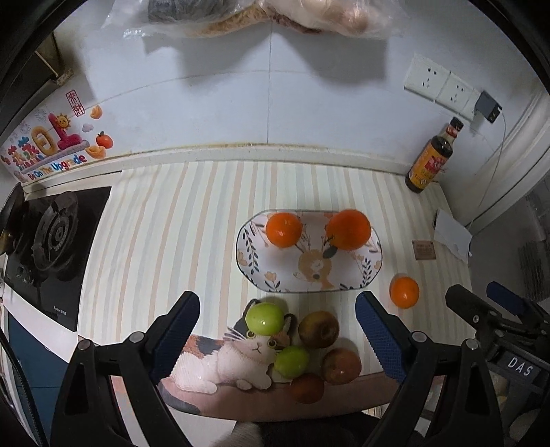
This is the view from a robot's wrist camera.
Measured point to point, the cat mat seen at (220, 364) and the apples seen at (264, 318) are 5 in apart.
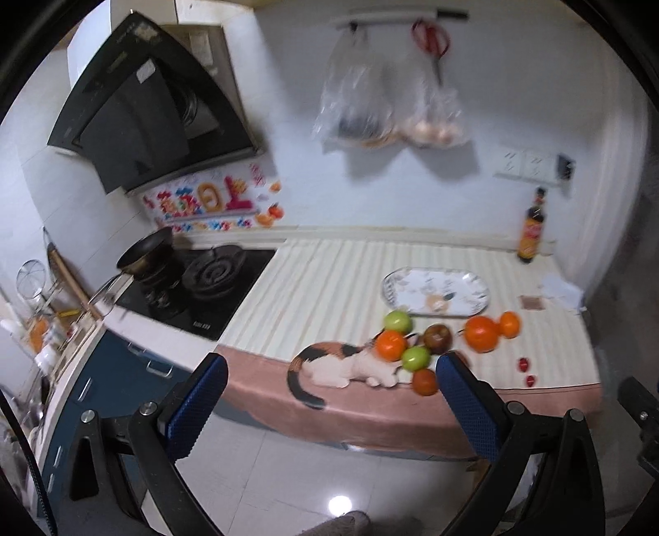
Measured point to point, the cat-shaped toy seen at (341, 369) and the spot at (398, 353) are 5 in apart.
